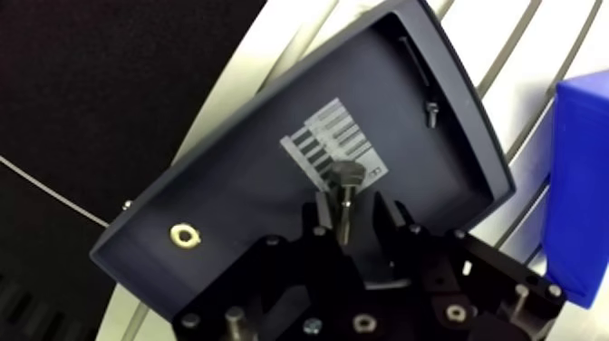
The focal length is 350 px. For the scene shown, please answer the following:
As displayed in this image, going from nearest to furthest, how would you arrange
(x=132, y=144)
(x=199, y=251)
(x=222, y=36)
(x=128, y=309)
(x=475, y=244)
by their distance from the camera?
(x=475, y=244) < (x=199, y=251) < (x=128, y=309) < (x=222, y=36) < (x=132, y=144)

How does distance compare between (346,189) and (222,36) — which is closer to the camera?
(346,189)

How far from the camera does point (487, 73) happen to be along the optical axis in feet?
0.581

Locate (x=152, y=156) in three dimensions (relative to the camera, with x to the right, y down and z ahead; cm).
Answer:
(-49.6, -6.3, 117.6)

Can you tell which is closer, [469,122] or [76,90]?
[469,122]

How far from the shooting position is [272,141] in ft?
0.567

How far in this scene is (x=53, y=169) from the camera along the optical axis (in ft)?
3.850

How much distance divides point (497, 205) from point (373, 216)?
0.074 m

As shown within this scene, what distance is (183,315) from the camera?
0.092 meters

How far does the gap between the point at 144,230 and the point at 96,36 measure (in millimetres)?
1121

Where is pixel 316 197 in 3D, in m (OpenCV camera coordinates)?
(0.013, 0.011, 0.172)

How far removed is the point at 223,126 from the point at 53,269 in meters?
1.689

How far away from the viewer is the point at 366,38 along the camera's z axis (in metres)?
0.156

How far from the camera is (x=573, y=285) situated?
0.185m

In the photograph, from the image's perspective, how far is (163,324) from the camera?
228mm

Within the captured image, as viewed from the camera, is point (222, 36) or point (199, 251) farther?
point (222, 36)

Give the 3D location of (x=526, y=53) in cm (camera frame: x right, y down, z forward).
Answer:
(14.4, -7.4, 16.8)

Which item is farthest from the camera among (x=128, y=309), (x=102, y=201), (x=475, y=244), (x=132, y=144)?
(x=102, y=201)

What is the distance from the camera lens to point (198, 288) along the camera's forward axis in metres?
0.206

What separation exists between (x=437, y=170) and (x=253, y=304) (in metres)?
0.131

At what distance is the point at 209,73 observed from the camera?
1074 millimetres

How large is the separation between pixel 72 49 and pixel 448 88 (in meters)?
1.274

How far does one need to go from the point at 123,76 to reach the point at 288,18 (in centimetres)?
110.2
